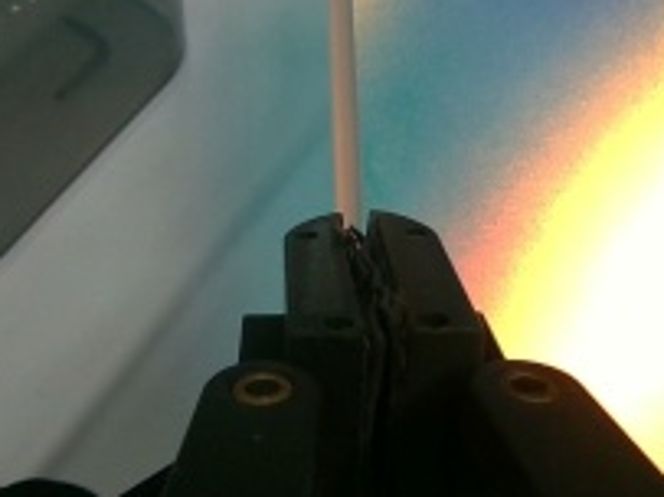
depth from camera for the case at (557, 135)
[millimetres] 118
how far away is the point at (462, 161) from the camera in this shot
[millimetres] 116
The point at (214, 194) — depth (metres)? 0.176
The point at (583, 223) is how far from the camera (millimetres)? 112
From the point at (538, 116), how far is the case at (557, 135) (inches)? 0.2
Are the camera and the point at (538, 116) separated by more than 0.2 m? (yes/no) No
